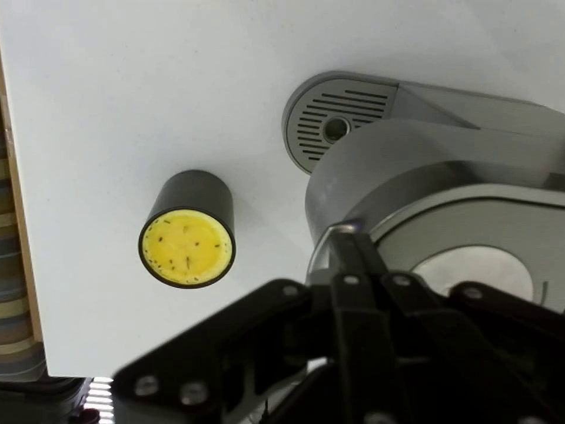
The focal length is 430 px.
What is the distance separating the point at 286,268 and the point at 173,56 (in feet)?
0.888

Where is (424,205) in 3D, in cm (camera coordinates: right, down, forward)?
(5.6, -0.2, 17.1)

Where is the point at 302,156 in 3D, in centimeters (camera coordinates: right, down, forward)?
(2.1, -5.6, 44.4)

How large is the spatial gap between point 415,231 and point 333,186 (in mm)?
70

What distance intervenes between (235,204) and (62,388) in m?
0.695

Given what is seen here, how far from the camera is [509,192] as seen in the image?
0.170 m

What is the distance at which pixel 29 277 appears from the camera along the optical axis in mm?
538

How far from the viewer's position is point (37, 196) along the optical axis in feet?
1.534

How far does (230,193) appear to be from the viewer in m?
0.477

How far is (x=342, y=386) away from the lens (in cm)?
7.7

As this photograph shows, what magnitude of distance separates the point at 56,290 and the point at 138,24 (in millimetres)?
329

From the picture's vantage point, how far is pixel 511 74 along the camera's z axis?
44.3 centimetres

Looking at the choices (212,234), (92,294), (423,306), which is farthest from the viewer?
(92,294)

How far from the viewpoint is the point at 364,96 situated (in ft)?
1.379

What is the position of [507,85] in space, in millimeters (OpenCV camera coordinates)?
(232, -130, 449)

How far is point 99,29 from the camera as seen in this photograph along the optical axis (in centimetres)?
39.7

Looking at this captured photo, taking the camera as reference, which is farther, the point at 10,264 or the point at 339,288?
the point at 10,264

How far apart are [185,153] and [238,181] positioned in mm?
63

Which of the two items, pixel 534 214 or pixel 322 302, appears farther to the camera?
pixel 534 214

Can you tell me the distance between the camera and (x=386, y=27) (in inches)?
16.28

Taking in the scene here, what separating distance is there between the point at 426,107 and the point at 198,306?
362mm

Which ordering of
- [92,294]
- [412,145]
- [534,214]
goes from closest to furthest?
[534,214] → [412,145] → [92,294]

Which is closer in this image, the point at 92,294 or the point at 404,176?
the point at 404,176
